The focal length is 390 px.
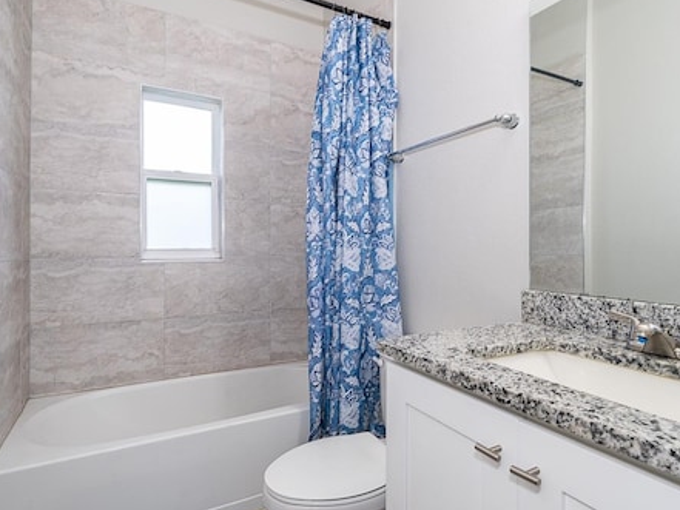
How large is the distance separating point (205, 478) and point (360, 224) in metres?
1.22

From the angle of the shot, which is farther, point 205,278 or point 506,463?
point 205,278

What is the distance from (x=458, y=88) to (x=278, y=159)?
132 cm

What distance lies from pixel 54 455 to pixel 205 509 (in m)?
0.60

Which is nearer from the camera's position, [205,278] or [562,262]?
[562,262]

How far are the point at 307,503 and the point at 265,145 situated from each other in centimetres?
195

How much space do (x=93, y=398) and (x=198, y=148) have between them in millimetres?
1455

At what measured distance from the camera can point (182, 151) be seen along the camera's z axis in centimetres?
233

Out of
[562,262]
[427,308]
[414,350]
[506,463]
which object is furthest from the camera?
[427,308]

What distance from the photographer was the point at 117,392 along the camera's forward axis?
2.02 metres

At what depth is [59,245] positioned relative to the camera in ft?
6.44

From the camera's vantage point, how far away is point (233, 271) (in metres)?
2.37

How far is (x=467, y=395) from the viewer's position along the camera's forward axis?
75cm

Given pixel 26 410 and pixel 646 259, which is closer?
pixel 646 259

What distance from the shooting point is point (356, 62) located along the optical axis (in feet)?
5.82

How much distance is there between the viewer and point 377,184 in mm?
1751

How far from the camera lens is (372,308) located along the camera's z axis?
5.60 ft

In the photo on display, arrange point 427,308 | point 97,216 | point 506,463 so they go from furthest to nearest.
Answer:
point 97,216
point 427,308
point 506,463

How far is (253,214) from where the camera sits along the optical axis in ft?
7.96

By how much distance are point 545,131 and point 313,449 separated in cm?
132

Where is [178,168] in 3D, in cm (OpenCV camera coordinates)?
(-94, -50, 231)

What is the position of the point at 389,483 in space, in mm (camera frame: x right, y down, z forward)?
(124, 573, 980)

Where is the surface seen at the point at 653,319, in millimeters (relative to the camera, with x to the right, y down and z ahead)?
(723, 150, 899)
